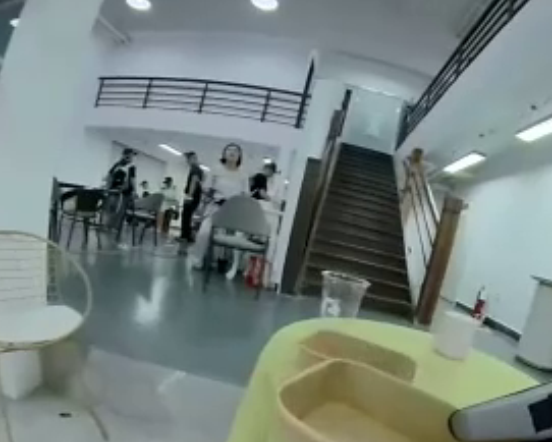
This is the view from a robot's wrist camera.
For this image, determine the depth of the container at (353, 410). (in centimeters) Approx. 21.3 cm
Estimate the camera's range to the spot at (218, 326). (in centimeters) Approx. 174.3 cm
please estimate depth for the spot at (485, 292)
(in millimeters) Approx. 3514 mm
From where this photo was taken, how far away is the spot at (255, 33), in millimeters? Approx. 7069 mm
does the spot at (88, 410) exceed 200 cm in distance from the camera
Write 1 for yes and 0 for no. 0
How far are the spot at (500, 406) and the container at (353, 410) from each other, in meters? Approx. 0.119 m
